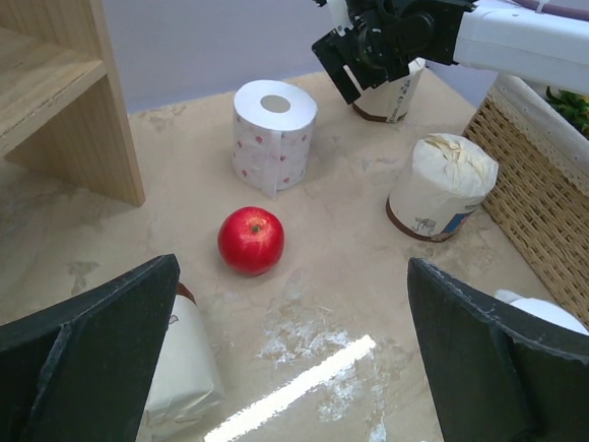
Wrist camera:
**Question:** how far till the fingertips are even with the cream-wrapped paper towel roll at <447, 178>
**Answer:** 25.8cm.

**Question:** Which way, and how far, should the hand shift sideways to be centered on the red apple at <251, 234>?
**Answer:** Left 5.8cm.

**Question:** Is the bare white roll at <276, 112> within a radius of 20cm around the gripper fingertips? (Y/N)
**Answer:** N.

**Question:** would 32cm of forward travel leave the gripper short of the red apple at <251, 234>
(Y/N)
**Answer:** N.

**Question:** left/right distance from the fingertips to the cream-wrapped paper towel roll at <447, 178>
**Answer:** Right 17.2cm.

